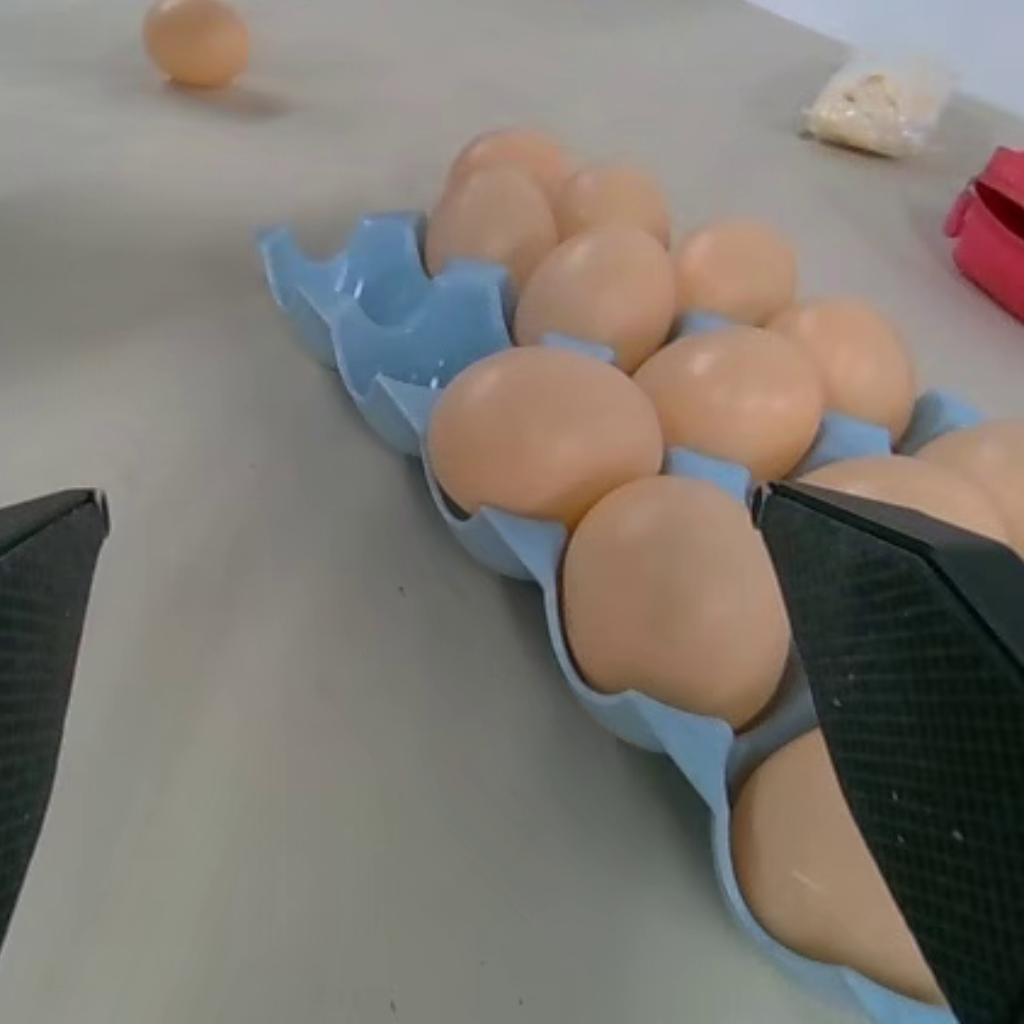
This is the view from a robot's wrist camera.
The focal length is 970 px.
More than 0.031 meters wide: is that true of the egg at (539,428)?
yes
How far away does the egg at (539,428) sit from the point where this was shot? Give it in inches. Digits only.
7.6
